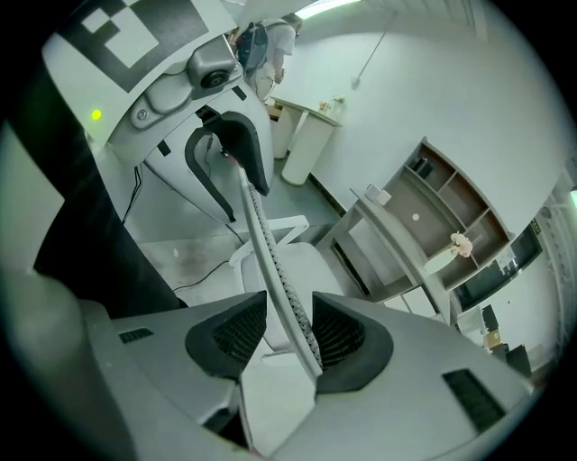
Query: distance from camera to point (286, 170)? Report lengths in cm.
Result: 138.1cm.
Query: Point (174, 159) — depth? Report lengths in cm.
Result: 7.2cm.
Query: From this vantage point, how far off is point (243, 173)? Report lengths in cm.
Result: 14.6cm.
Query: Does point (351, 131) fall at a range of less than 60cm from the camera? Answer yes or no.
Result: No.
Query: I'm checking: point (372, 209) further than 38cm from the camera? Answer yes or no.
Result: Yes.
